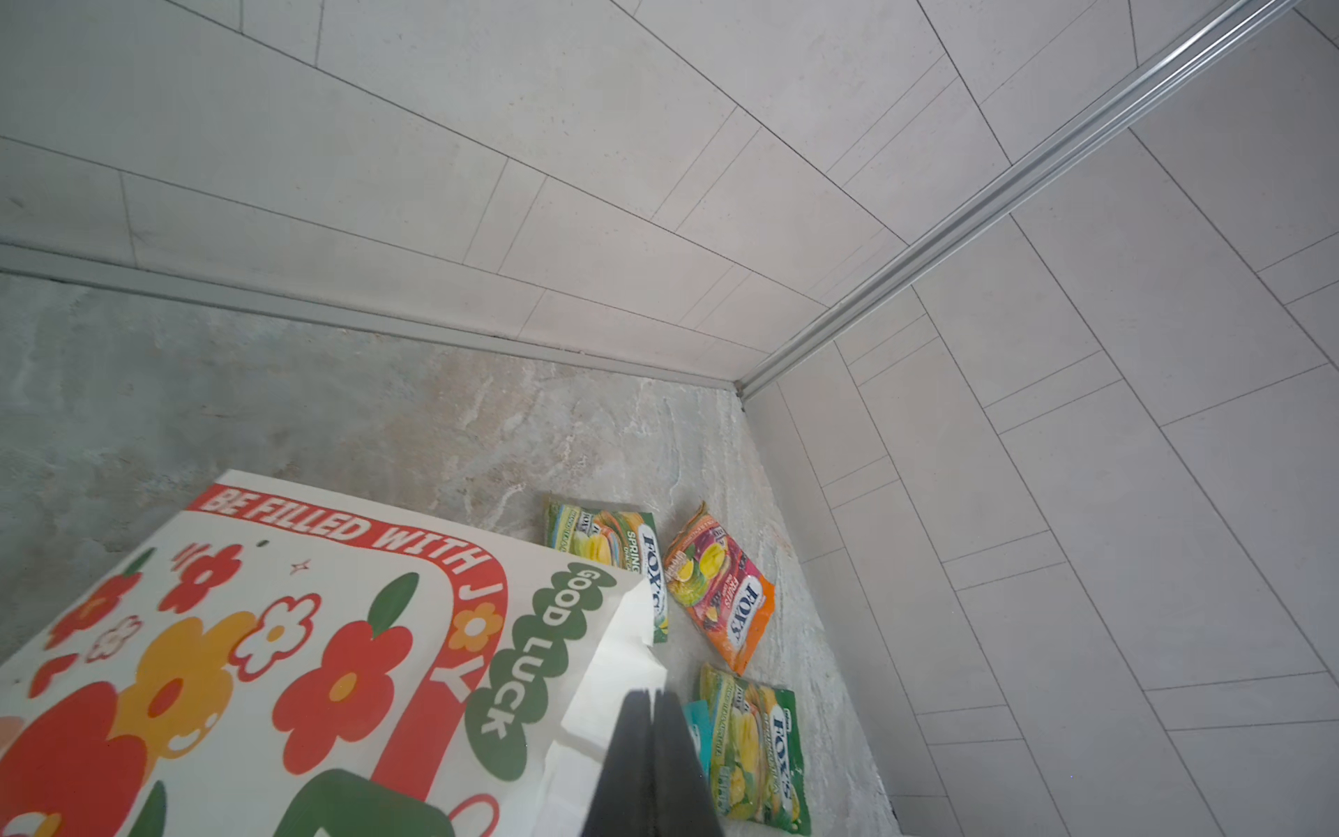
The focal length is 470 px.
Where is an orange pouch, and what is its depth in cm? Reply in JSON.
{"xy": [718, 585], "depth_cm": 56.4}
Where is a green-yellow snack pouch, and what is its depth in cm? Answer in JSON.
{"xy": [755, 777], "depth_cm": 48.1}
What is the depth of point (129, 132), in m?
0.31
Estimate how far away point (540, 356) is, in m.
0.58
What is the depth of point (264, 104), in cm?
31.6
